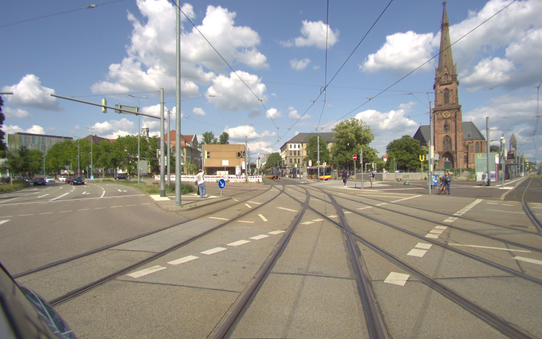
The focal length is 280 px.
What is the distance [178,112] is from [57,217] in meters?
6.44

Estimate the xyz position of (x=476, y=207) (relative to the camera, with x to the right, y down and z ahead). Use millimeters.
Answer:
(9195, 1670, 12354)

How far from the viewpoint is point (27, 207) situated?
635 inches

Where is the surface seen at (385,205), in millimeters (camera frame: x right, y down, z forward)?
(5606, 1701, 13267)

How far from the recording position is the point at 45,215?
12384mm

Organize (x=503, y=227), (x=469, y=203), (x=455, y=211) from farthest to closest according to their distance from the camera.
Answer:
(x=469, y=203)
(x=455, y=211)
(x=503, y=227)

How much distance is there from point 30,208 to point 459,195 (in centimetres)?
2665

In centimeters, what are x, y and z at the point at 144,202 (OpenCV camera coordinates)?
(-730, 197, 1677)

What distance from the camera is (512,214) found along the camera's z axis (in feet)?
33.7

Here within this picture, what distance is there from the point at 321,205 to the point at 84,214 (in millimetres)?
10667

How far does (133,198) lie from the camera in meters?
19.8

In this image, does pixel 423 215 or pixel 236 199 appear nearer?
pixel 423 215

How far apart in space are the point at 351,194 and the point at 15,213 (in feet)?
65.6

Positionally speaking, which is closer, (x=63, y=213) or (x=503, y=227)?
(x=503, y=227)

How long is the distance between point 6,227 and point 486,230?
47.2 feet

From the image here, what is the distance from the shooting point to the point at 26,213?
44.0 ft

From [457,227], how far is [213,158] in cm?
5514

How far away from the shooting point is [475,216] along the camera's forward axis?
32.4ft

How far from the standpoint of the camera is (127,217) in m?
11.0

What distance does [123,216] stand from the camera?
1112 centimetres

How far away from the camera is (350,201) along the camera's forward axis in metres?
15.9

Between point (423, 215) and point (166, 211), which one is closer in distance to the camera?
point (423, 215)

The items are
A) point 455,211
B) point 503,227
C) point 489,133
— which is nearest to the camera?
point 503,227
